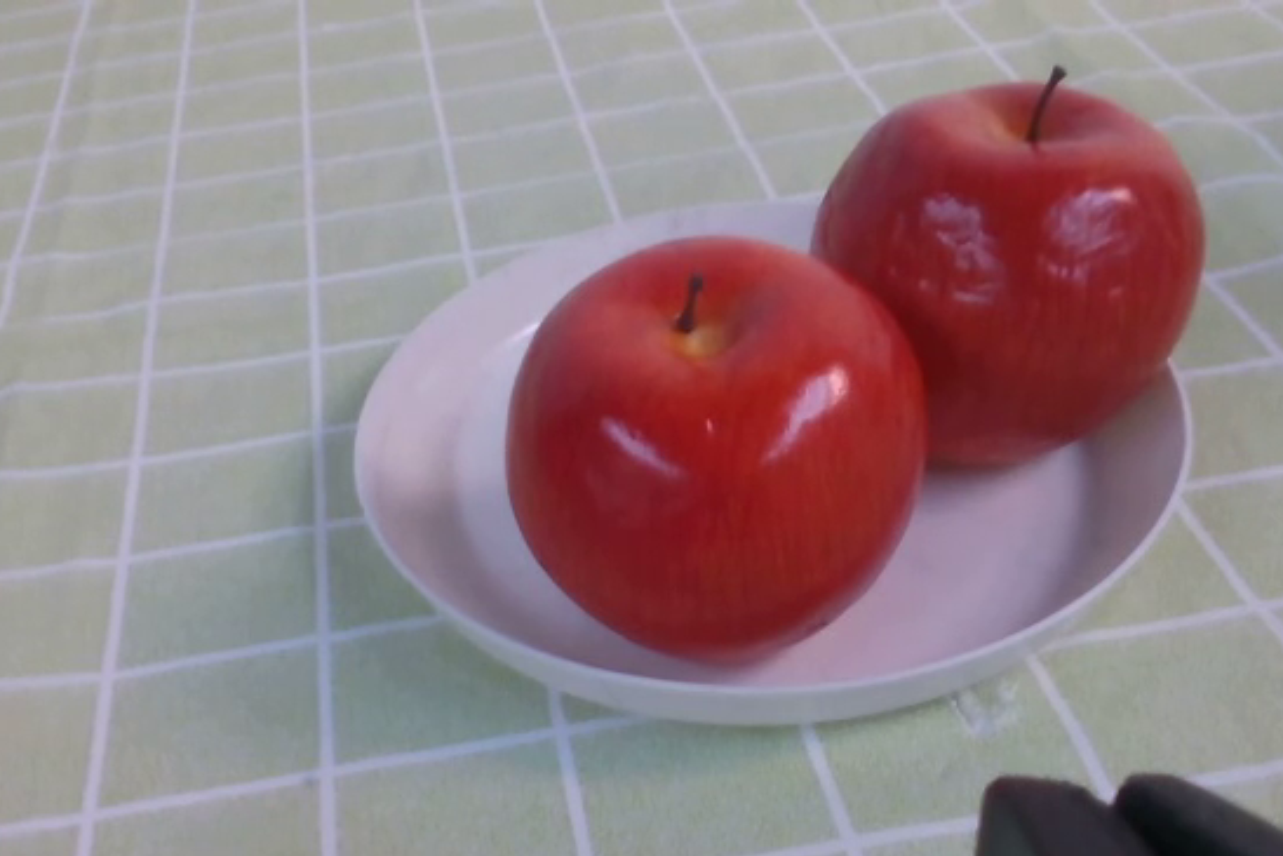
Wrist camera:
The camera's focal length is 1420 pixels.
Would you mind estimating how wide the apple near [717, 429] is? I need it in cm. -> 7.7 centimetres
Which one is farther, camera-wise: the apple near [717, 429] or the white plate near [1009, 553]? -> The white plate
